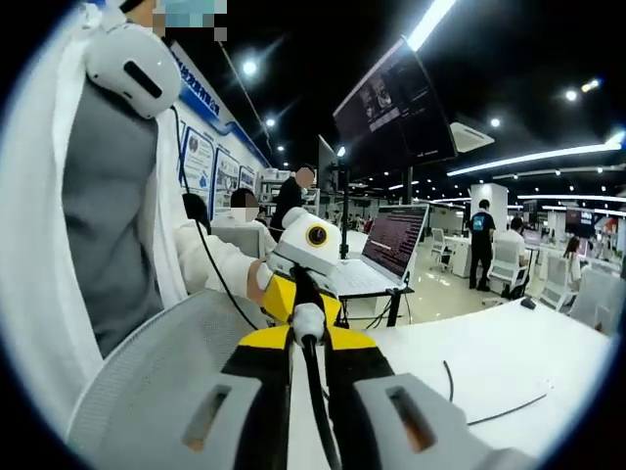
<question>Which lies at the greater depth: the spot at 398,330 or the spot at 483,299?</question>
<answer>The spot at 483,299.</answer>
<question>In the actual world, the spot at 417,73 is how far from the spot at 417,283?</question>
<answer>131.9 in.</answer>
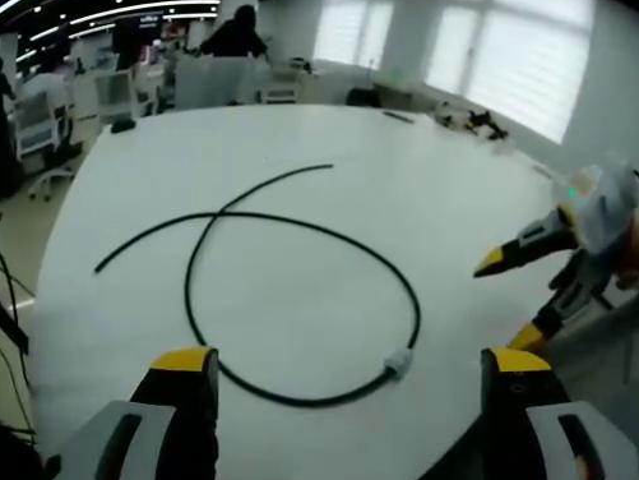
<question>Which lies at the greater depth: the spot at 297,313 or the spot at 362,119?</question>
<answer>The spot at 362,119.</answer>
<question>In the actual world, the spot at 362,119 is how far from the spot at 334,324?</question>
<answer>40.7 in.</answer>
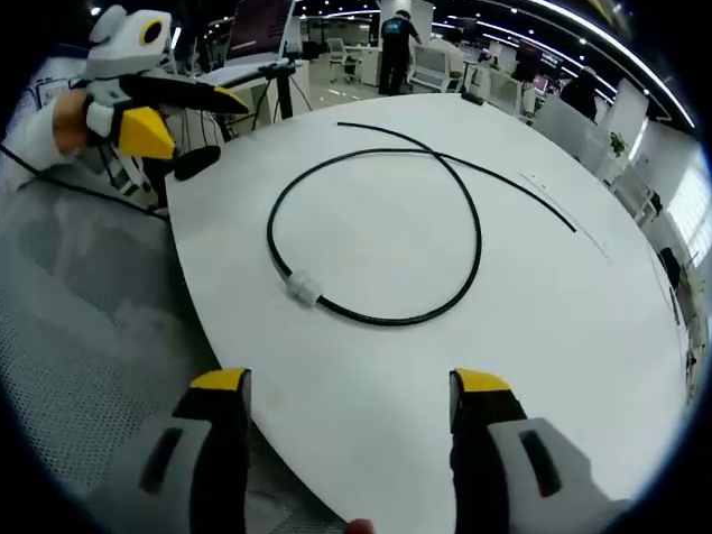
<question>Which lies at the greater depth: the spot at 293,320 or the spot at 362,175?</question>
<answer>The spot at 362,175.</answer>
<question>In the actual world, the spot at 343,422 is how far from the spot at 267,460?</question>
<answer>2.9 in.</answer>
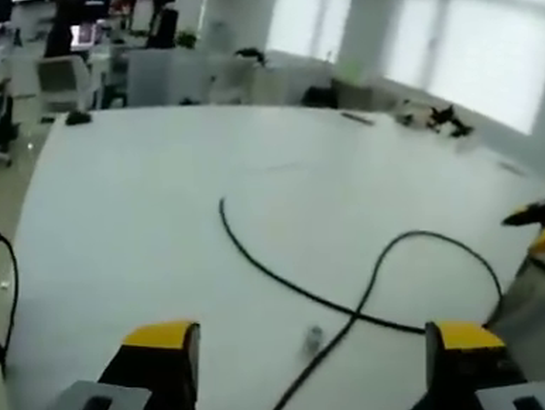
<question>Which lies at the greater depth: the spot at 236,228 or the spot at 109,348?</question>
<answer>The spot at 236,228.</answer>
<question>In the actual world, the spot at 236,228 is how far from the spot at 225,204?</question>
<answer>3.1 in.</answer>
